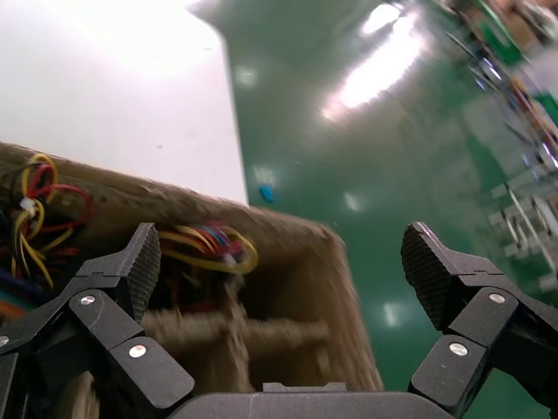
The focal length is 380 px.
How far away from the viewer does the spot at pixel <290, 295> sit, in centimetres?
35.4 centimetres

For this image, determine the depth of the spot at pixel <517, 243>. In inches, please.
149.4 inches

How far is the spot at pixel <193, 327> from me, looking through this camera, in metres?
0.246 metres

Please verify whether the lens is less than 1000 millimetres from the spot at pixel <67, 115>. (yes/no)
Yes

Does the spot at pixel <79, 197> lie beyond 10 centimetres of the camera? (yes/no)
Yes

